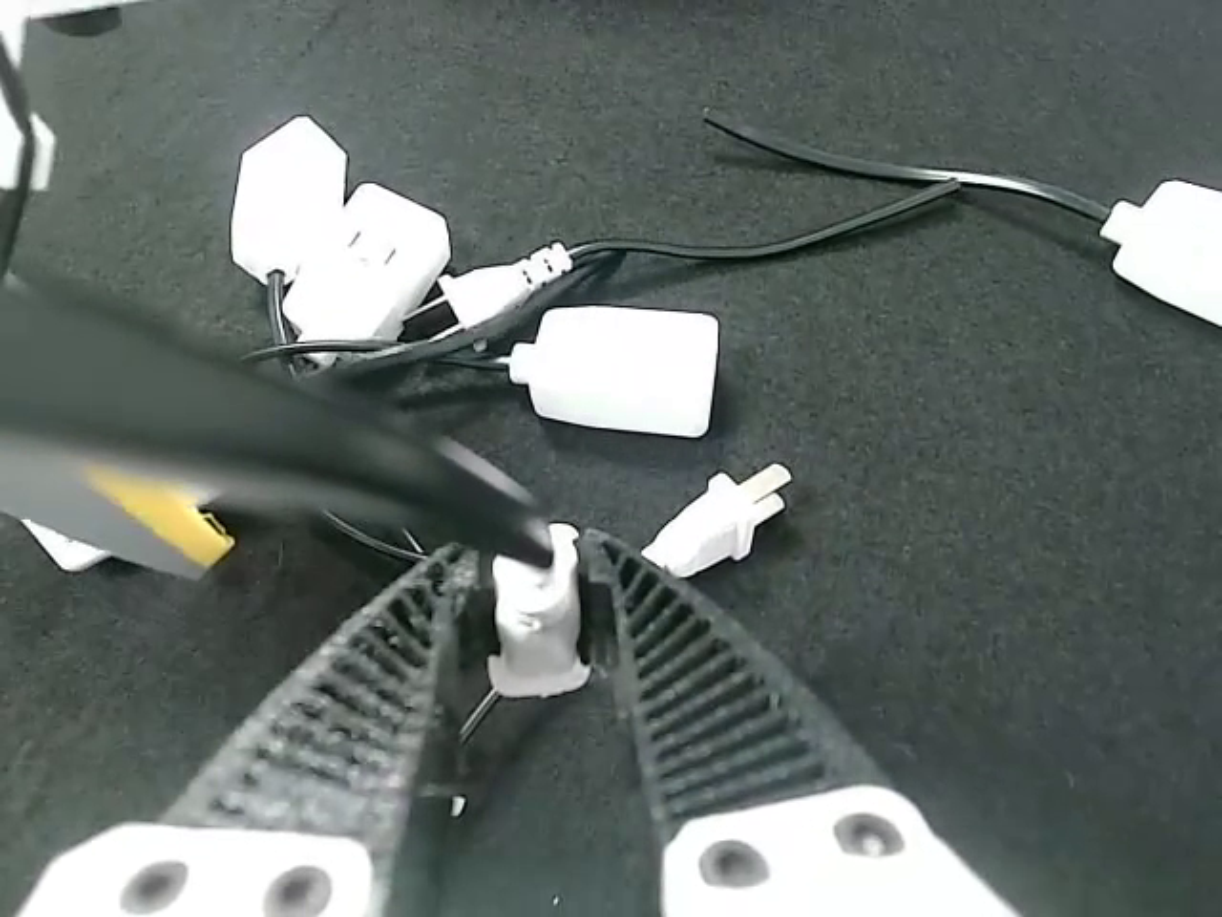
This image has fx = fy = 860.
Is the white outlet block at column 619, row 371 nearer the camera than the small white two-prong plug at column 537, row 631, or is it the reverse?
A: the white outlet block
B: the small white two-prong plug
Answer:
B
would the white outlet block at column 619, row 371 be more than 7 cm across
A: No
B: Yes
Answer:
A
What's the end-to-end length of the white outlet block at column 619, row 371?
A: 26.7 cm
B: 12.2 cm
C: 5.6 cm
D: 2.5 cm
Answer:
C
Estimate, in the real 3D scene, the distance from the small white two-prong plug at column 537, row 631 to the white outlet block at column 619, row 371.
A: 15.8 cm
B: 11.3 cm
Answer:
B
